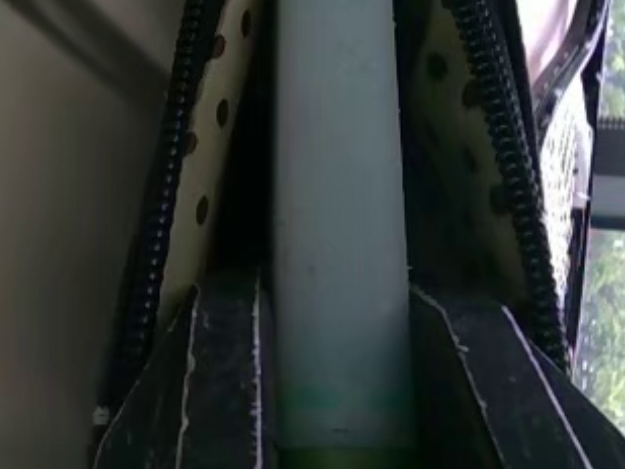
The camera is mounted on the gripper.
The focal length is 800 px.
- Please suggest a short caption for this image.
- Pale cylinder inside an open zippered pouch
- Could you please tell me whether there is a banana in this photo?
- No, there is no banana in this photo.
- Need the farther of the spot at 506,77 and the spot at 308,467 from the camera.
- The spot at 506,77
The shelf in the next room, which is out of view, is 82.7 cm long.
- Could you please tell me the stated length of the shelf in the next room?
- The shelf in the next room is 82.7 cm long.
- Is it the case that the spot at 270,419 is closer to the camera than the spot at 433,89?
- Yes
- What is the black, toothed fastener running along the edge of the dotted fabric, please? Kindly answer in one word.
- Zipper
